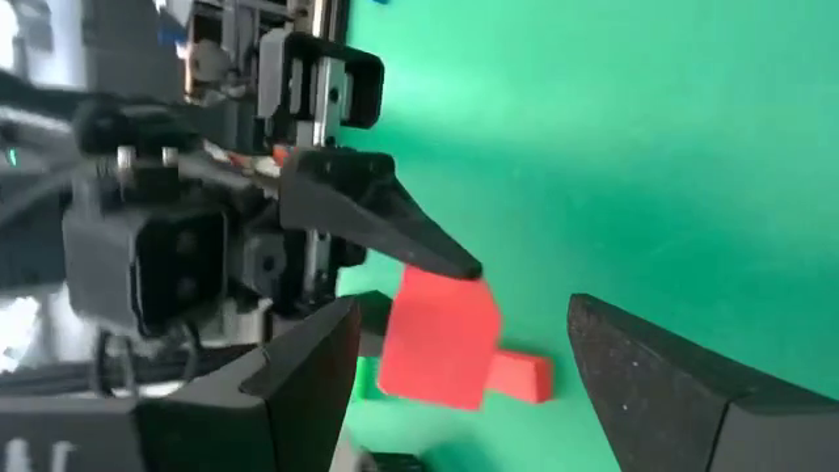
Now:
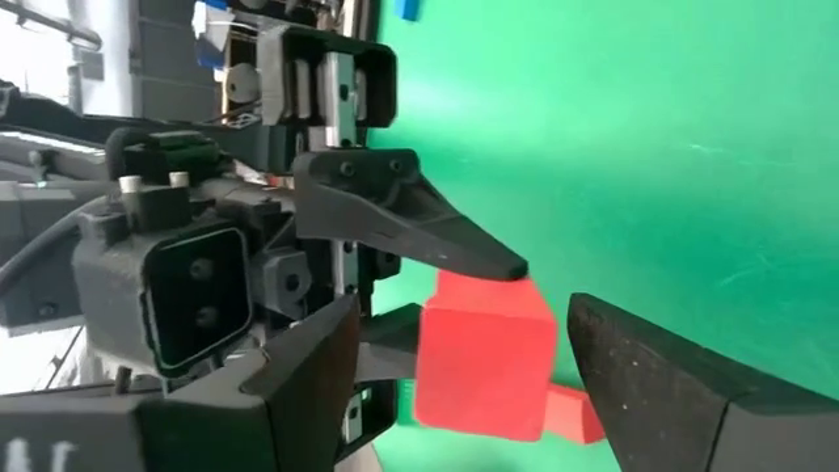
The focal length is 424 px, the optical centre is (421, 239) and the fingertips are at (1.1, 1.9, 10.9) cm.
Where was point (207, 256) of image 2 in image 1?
[193, 232]
